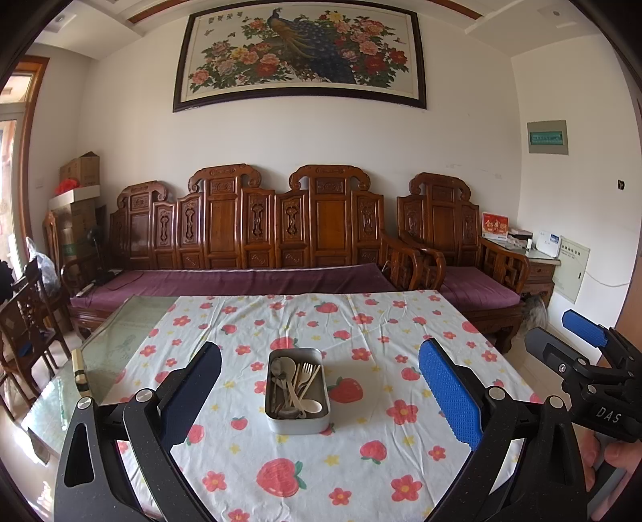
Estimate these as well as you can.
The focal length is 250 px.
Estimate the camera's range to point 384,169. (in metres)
1.517 metres.
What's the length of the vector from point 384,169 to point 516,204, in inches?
51.3 inches.
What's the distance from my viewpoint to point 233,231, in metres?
1.506 metres.
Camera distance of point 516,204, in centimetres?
161.3 centimetres.
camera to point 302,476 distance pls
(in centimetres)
30.9 centimetres.
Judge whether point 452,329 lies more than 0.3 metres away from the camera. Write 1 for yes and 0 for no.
1
